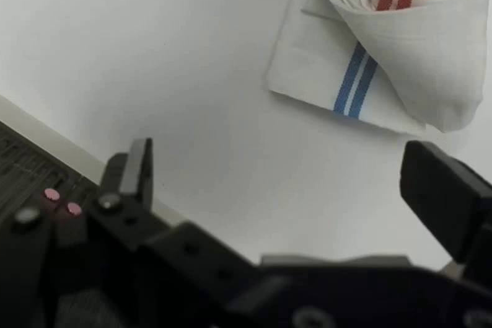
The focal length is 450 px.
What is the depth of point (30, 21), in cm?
50.7
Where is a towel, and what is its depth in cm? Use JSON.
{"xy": [380, 57], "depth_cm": 38.8}
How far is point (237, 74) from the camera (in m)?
0.500
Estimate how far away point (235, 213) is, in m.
0.540
